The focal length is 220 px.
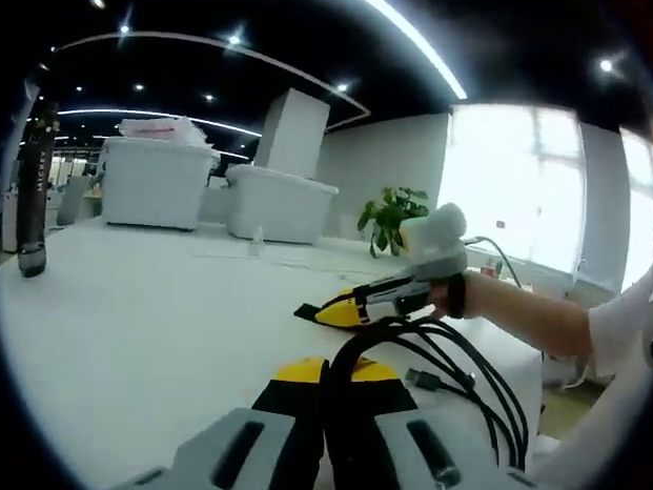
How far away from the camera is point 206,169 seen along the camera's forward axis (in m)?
0.615

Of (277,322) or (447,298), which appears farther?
(277,322)

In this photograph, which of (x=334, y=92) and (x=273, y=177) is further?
(x=334, y=92)

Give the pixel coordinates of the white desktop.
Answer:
[140, 309]

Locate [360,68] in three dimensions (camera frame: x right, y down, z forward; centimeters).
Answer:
(39.6, -225.7, 215.3)

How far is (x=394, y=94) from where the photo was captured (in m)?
2.490

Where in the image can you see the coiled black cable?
(455, 367)

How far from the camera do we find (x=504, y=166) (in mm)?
1676

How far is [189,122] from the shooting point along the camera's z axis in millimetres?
518

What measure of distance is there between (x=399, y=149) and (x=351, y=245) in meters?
2.361

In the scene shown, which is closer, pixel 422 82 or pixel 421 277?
pixel 421 277

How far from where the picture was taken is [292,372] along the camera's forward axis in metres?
0.083

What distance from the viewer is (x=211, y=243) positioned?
0.558m

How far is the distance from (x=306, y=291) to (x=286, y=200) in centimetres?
46.8

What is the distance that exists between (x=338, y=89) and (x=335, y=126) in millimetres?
1370

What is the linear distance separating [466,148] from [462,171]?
308mm

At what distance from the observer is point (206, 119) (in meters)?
3.821

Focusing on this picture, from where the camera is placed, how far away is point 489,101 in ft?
5.553

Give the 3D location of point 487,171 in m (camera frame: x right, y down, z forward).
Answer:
(1.730, -0.810, 1.847)
